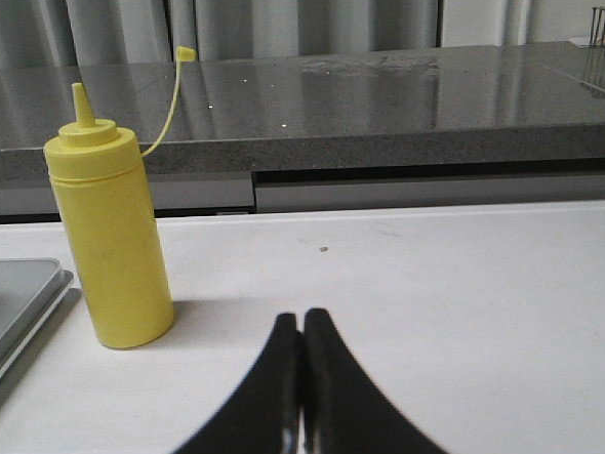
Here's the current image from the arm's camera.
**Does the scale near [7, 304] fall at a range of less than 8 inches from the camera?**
No

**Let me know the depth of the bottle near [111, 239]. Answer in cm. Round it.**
33

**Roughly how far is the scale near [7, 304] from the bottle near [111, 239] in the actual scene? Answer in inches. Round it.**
6

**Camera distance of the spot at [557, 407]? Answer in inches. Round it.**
13

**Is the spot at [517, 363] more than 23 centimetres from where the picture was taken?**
Yes

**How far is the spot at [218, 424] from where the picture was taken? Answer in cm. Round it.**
7

